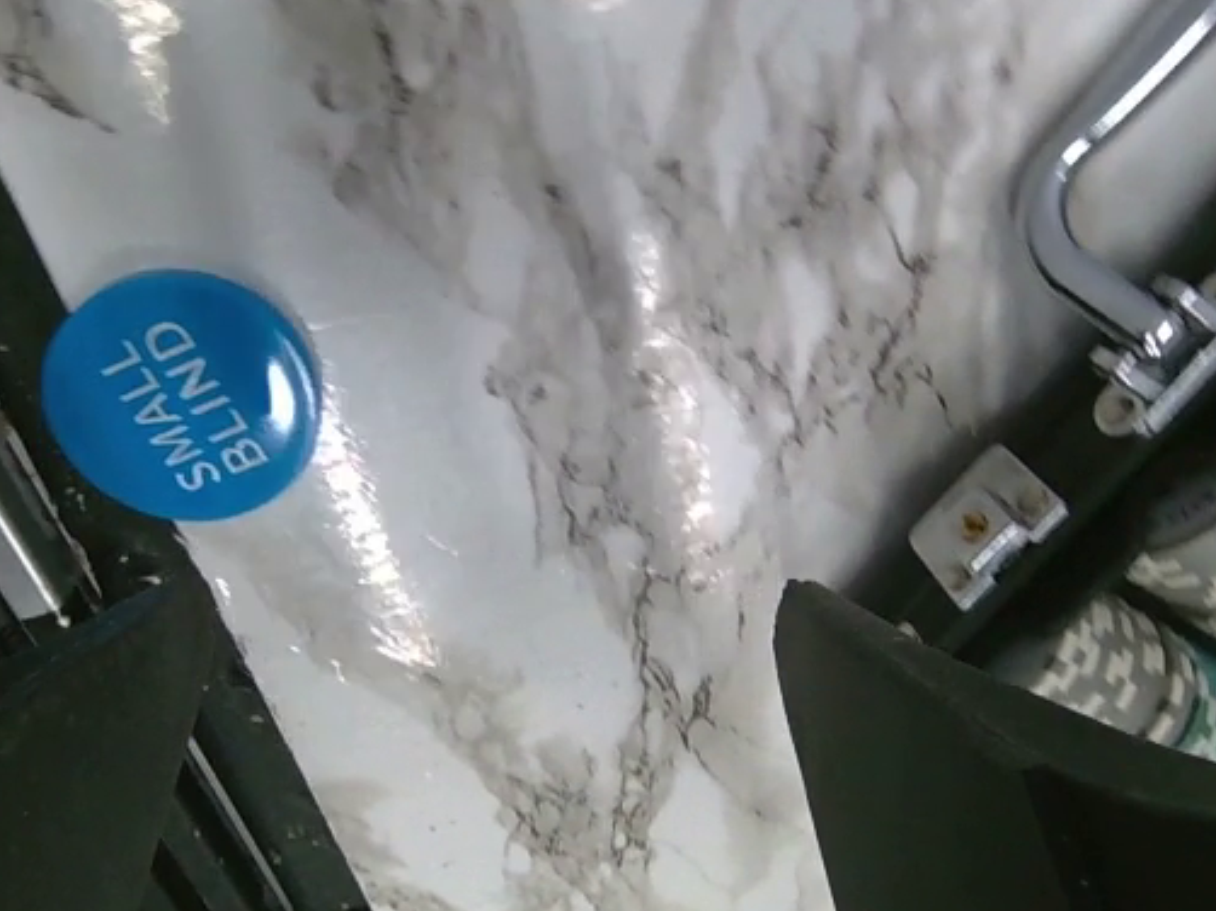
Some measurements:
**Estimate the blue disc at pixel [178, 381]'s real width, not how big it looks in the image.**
Around 4.8 cm, I'd say.

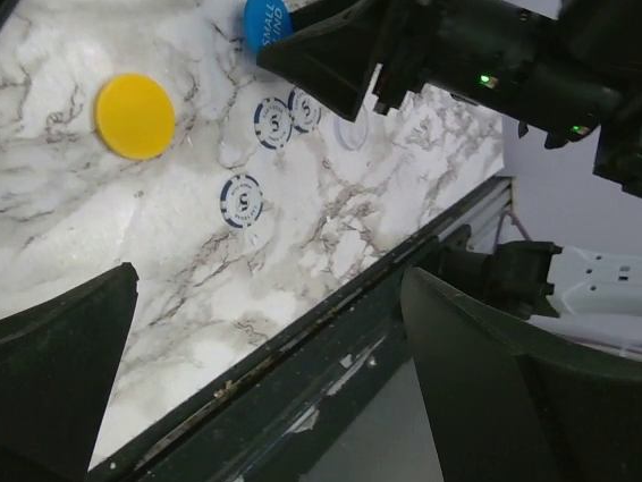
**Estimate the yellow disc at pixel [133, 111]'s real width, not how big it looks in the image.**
Around 4.8 cm, I'd say.

